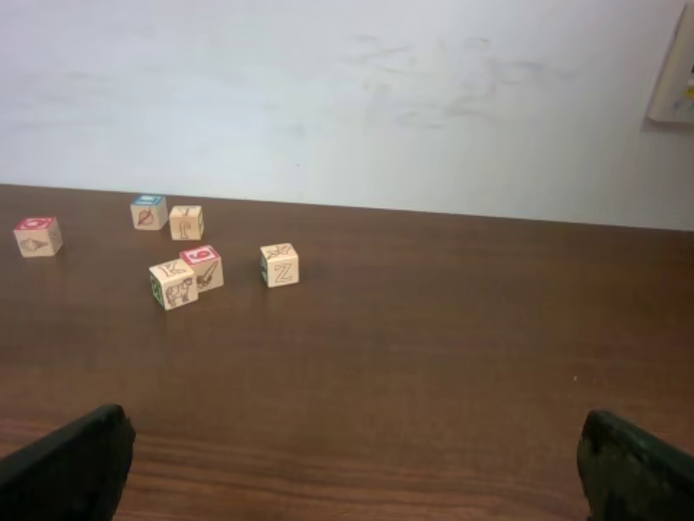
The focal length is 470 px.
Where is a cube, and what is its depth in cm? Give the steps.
Pixel: (36, 232)
Endpoints: (39, 217), (39, 255)
Size in pixels = 255 - 217 = 38 px
Real size ~ 3.9 cm
Distance = focal length * real size / size in pixels = 470 * 3.9 / 38 = 48.2 cm
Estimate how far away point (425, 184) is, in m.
0.65
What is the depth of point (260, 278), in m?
0.47
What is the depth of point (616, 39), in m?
0.56
